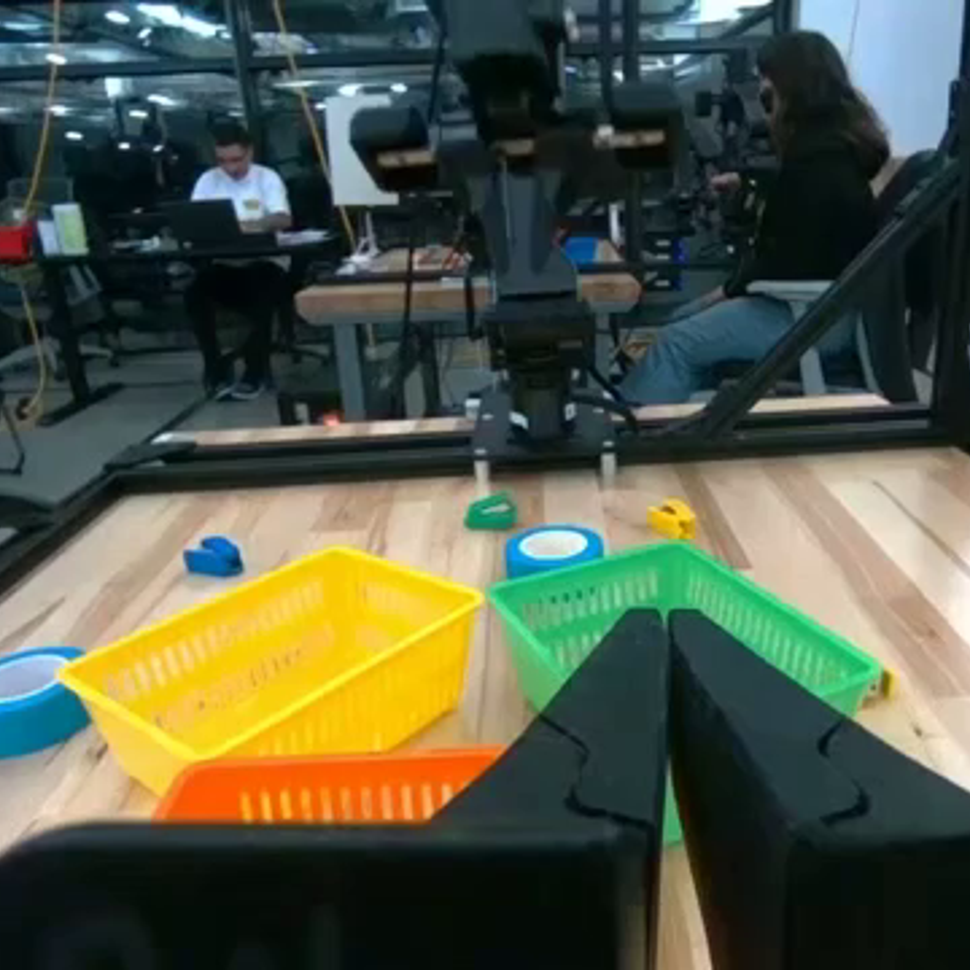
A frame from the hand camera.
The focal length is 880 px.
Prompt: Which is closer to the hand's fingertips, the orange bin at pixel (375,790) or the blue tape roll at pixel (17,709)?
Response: orange bin

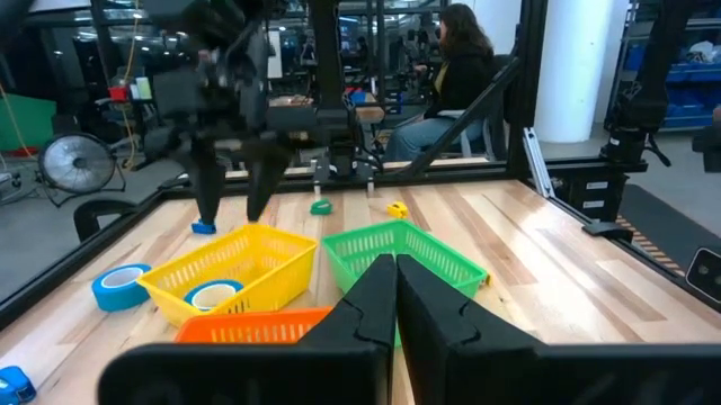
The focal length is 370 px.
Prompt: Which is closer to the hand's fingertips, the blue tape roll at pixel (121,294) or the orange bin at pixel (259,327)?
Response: orange bin

